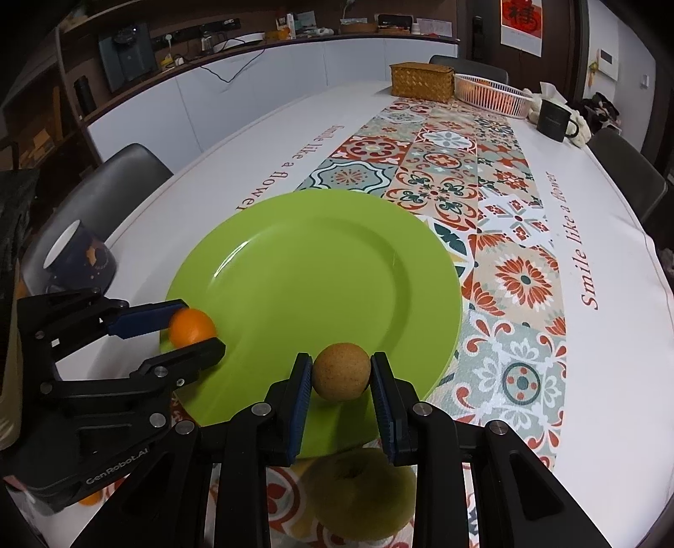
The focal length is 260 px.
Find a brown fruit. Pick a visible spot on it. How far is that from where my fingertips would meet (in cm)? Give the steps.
Where the fingertips would meet: pixel (343, 362), depth ≈ 12.9 cm
Brown fruit: pixel (342, 371), depth ≈ 10.1 cm
Forward = object depth − fingertip depth = 10.1 − 12.9 = -2.8 cm
Right of the fingertips ≈ 0.0 cm
Down from the fingertips ≈ -0.4 cm
Distance = √(forward² + right² + down²) = √((-2.8)² + 0.0² + (-0.4)²) = 2.8 cm
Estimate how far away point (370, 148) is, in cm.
33.1
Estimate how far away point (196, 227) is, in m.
0.263
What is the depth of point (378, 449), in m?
0.100
